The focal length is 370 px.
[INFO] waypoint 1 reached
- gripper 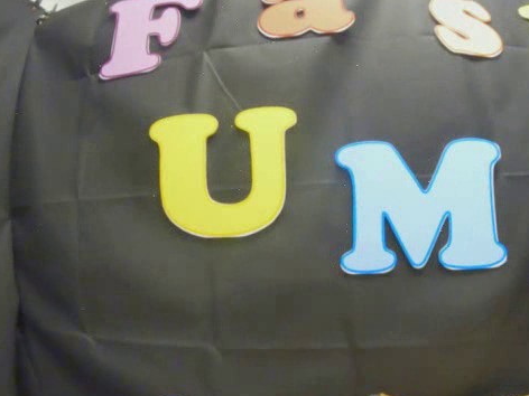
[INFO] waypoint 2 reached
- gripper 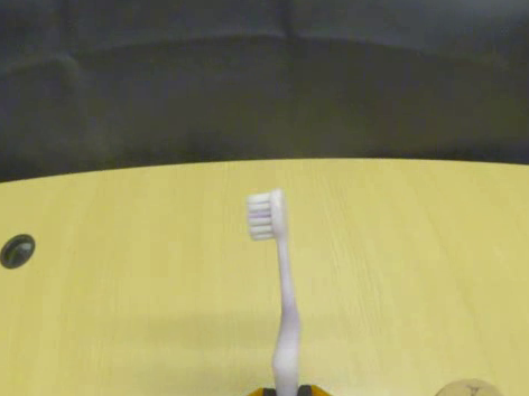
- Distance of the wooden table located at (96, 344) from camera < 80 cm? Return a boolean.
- true
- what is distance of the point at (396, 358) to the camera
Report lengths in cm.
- roughly 32.4 cm
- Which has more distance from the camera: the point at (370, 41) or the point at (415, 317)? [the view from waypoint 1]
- the point at (370, 41)
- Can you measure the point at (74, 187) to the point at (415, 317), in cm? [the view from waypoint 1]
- roughly 102.9 cm
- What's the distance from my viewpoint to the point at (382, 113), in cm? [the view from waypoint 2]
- roughly 56.2 cm
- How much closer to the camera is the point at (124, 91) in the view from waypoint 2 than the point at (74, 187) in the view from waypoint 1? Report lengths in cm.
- 44.8 cm
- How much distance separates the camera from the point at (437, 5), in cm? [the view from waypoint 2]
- roughly 42.5 cm
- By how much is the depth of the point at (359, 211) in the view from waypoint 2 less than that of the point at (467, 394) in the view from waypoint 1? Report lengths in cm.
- 24.0 cm
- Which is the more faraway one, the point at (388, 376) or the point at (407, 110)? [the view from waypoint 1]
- the point at (407, 110)
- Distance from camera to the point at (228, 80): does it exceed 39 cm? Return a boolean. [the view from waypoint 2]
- true
